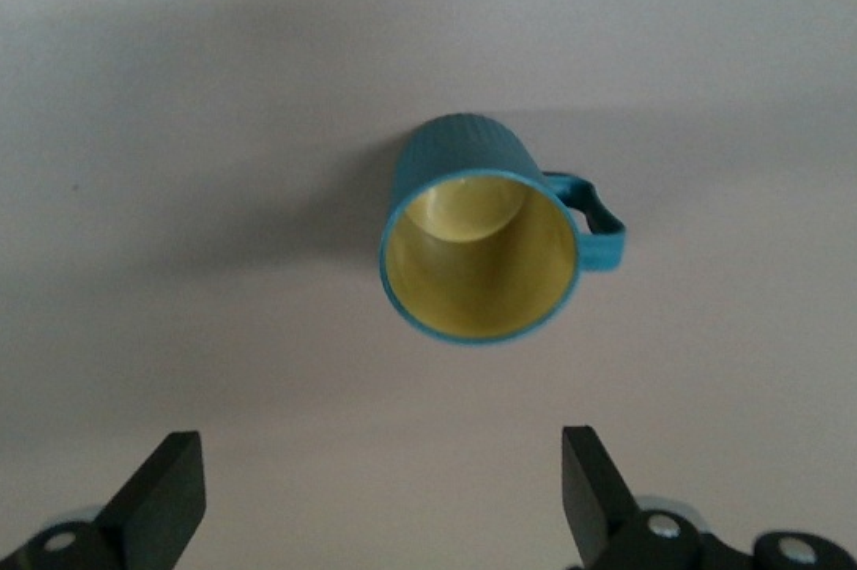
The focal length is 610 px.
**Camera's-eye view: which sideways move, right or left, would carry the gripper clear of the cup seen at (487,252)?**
left

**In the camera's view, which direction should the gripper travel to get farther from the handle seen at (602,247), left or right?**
left

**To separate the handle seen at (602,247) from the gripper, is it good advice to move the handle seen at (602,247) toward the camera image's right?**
yes

